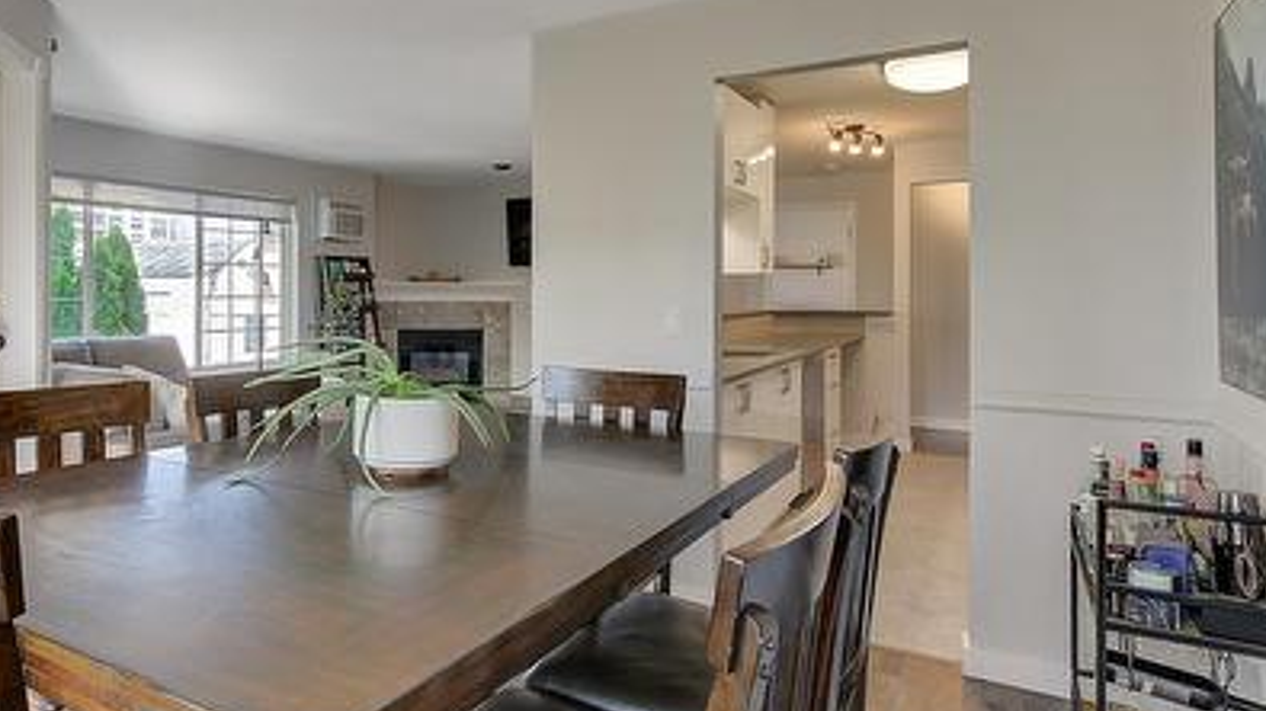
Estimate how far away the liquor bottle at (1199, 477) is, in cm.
188.8
